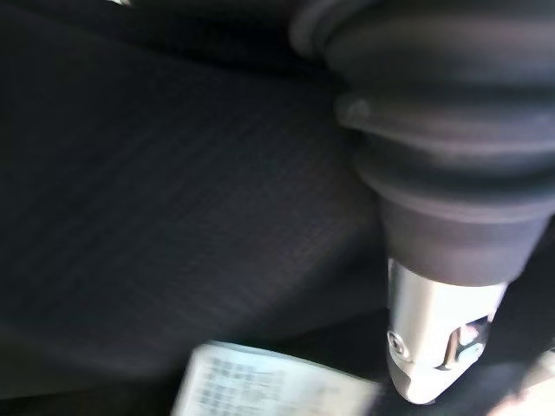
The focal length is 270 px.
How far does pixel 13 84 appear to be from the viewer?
90 mm

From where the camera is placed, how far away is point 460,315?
7.1 centimetres

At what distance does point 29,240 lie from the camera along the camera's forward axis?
3.42 inches

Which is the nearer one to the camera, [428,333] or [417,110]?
[417,110]

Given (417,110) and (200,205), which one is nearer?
(417,110)

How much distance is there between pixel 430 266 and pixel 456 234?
11mm

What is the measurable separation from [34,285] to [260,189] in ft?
0.264

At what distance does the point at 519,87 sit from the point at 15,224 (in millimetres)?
135

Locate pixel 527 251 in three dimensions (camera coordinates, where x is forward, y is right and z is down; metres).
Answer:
(0.065, 0.058, 0.007)

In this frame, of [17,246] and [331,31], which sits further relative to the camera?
[17,246]

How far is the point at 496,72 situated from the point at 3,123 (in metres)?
0.137

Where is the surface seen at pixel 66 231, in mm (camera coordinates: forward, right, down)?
(89, -71, 3)

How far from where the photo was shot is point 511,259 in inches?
2.47

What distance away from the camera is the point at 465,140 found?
5.2 centimetres

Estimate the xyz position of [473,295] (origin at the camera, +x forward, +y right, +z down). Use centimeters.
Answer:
(6.9, 4.8, 1.8)

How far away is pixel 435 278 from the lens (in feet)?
0.227

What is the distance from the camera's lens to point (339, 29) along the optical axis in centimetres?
6.1

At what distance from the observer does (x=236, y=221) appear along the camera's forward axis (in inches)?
3.21

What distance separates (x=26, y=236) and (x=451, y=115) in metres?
0.121

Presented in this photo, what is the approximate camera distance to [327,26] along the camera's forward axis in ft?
0.204

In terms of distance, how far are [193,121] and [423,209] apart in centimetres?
6.6
